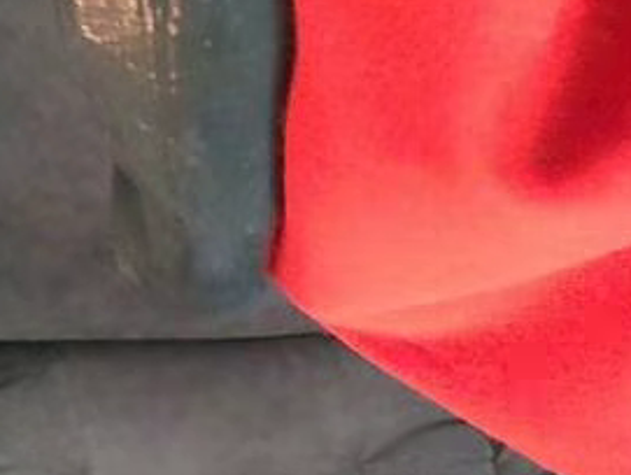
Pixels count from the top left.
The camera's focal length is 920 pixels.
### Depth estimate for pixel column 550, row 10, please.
2.3 in

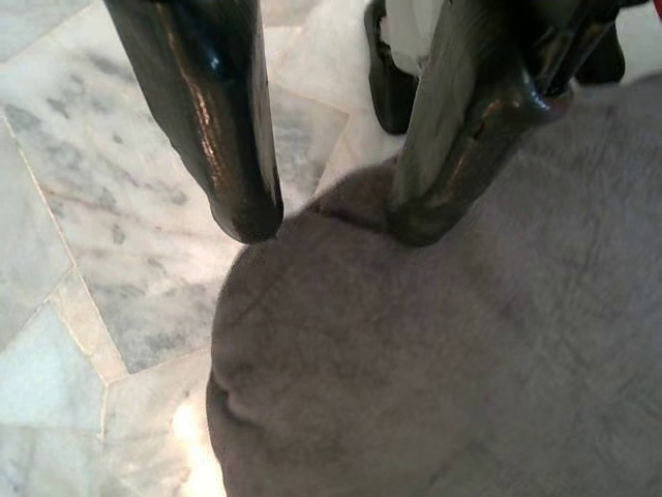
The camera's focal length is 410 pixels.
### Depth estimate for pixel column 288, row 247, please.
4.7 in

